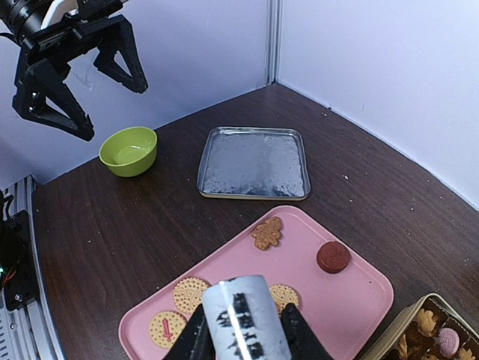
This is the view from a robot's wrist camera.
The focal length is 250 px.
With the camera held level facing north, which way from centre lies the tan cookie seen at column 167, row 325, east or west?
west
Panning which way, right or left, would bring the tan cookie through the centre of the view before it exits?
left
